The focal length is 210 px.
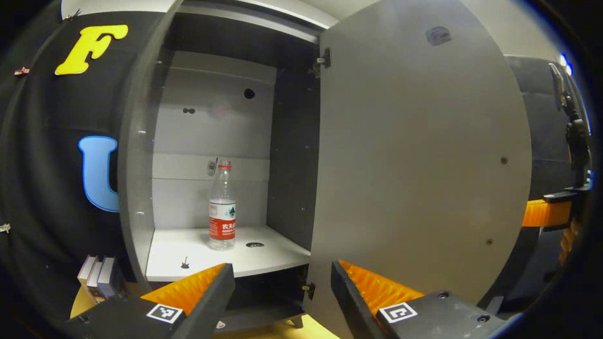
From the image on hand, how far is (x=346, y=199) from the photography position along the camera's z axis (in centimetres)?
36.6

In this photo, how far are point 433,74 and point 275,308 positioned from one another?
67.7 centimetres

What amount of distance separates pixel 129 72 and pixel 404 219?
0.979 m

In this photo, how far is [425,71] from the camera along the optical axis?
0.231 metres

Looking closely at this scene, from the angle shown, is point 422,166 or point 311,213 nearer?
point 422,166

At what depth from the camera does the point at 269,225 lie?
64.5 cm

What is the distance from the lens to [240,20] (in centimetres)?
32.8

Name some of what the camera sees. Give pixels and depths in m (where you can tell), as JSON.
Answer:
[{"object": "cabinet door", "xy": [419, 158], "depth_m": 0.254}, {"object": "grey cabinet", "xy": [137, 145], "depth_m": 0.266}, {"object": "clear bottle", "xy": [222, 206]}, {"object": "white shelf", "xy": [173, 255], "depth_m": 0.344}]

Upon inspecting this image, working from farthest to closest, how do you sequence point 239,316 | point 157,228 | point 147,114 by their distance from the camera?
point 157,228 → point 239,316 → point 147,114

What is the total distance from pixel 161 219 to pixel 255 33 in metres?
0.631

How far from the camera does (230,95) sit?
585mm

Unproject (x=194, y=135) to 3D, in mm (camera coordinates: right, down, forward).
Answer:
(-308, -113, 532)

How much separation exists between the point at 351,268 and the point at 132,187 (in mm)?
318

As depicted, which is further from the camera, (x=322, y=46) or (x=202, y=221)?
(x=202, y=221)

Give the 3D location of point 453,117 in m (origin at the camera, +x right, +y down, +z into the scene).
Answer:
(0.200, -0.075, 0.208)

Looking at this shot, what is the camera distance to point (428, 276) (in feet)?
0.706

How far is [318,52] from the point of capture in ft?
1.440

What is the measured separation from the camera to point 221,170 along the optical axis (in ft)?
1.448
